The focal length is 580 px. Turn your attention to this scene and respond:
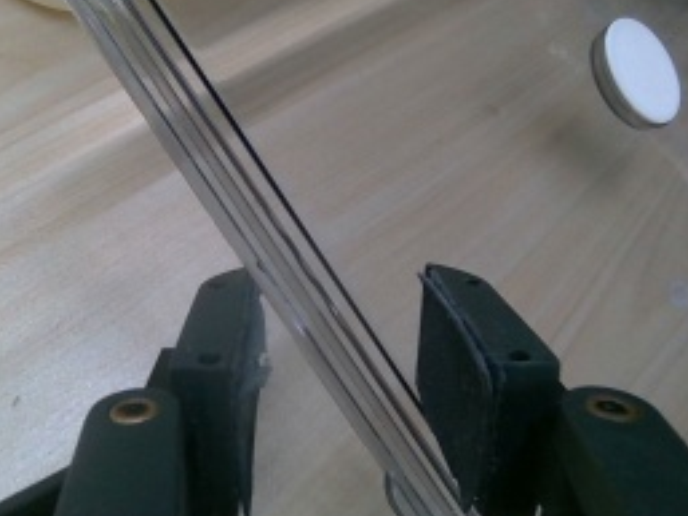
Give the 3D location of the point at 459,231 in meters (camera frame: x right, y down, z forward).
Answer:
(0.034, -0.008, 0.182)

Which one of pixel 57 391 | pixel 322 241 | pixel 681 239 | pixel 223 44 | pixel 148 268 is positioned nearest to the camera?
pixel 57 391

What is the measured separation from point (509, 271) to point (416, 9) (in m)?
0.113

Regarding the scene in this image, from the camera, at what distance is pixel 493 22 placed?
24.4 cm

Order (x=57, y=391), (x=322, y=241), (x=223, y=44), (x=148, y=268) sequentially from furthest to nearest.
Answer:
1. (x=223, y=44)
2. (x=322, y=241)
3. (x=148, y=268)
4. (x=57, y=391)

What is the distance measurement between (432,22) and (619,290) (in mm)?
119

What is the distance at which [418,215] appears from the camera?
0.179m

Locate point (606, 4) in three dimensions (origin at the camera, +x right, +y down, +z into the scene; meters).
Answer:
(0.118, -0.115, 0.281)

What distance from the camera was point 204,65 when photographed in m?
0.179

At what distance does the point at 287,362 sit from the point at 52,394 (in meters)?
0.053

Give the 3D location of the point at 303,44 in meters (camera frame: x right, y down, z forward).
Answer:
(-0.014, -0.073, 0.199)

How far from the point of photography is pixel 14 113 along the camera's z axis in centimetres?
14.8

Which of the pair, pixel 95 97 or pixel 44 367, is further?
pixel 95 97

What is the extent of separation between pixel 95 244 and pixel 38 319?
0.023 meters

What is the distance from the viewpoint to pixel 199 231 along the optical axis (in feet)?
0.494

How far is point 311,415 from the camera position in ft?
0.447

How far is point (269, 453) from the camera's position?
12.9 cm

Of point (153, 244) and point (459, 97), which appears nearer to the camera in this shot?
point (153, 244)

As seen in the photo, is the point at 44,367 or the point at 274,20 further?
the point at 274,20

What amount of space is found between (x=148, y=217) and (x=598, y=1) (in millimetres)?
236

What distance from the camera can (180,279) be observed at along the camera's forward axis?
0.142 metres

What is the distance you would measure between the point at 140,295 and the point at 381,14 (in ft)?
0.476

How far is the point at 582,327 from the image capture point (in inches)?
7.01
